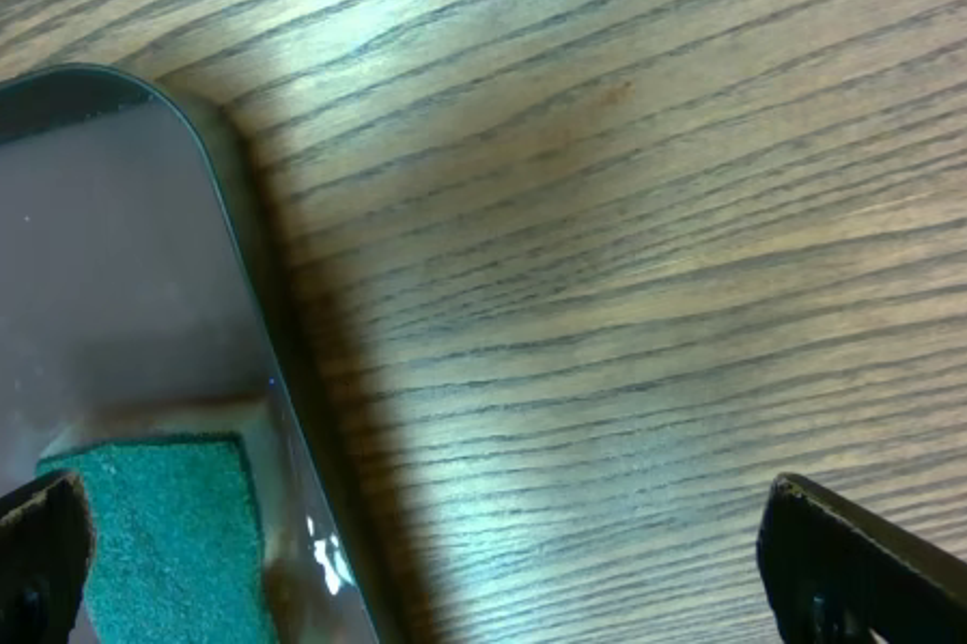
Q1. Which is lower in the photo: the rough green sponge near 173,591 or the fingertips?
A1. the rough green sponge near 173,591

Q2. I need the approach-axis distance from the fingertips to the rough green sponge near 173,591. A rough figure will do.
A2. approximately 5 cm

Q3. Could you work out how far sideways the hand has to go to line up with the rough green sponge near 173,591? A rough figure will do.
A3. left by 6 cm

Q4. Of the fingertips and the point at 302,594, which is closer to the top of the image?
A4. the fingertips

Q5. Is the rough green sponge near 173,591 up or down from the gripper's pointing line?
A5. down

